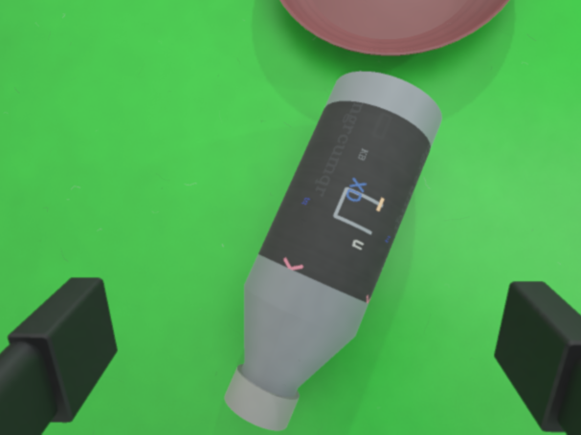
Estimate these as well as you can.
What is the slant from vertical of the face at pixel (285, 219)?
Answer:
45 degrees.
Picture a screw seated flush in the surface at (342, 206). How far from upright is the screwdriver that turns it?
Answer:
3 degrees.
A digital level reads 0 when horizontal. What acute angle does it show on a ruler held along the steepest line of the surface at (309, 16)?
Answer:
35 degrees.
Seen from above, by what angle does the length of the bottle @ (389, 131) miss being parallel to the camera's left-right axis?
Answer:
66 degrees.
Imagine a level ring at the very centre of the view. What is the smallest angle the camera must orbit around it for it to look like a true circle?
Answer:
12 degrees.
